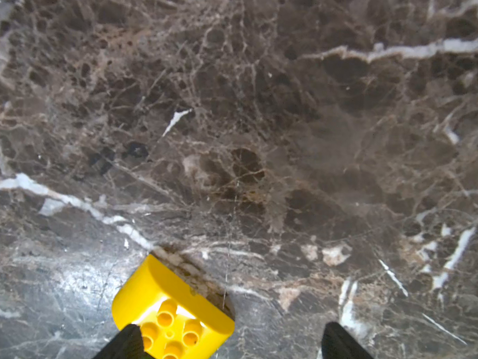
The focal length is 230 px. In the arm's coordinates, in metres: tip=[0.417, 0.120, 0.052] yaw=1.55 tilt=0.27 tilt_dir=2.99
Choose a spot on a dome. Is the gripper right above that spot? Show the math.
Dome: pixel (173, 317)
Where the gripper would land: (231, 283)
Offset right in the picture ≈ -0.029 m
Offset up in the picture ≈ -0.006 m
Picture right, in the arm's axes = (cos(yaw), sin(yaw)) = (cos(1.55), sin(1.55)) = (0.021, 1.000)
Picture up, in the arm's axes = (-sin(yaw), cos(yaw)) = (-1.000, 0.021)
Move = offset right * picture right + offset up * picture up = -0.029 * (0.021, 1.000) + (-0.006) * (-1.000, 0.021) = (0.005, -0.029) m
Target = tip + move = (0.417, 0.120) + (0.005, -0.029) = (0.422, 0.091) m
Length of the move = sqrt(0.005^2 + (-0.029)^2) = 0.029 m
Lined up (within 0.02 m)? 0.029 >= 0.02, so no
